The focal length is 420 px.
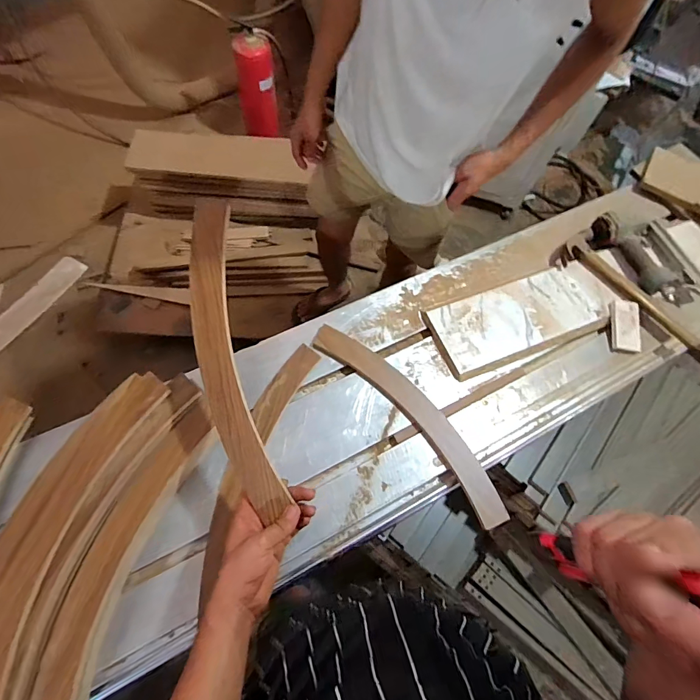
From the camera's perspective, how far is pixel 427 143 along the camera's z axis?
0.76 m

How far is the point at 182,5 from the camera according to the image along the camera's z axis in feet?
6.33

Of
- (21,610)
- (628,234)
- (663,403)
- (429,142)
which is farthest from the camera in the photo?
(663,403)

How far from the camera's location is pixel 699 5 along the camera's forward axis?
1.80 metres

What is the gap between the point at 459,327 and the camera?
81.3 cm

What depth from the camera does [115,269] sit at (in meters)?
1.76

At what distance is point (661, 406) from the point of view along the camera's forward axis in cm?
102.7

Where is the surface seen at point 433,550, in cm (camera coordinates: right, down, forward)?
(20.9, 50.5, 106.1)

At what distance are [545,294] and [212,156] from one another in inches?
55.57

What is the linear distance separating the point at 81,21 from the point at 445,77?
197.7cm

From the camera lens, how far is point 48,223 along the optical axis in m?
1.98

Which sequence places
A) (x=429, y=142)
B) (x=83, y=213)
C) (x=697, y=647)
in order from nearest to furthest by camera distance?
1. (x=697, y=647)
2. (x=429, y=142)
3. (x=83, y=213)

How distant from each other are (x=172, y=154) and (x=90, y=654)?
1.63 meters

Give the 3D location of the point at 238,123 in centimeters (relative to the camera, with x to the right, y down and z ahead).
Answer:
(-63.2, -128.4, 238.7)

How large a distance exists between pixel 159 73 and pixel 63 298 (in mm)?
1184

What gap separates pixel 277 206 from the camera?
5.835 ft

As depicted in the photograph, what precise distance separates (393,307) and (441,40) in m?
0.43

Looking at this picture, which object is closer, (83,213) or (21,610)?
(21,610)

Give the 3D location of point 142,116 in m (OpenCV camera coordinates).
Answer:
(-1.040, -1.171, 2.115)

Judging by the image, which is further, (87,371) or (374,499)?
(87,371)

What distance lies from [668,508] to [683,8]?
2.17 meters

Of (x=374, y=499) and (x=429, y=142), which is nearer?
(x=374, y=499)

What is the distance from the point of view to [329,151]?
976 millimetres
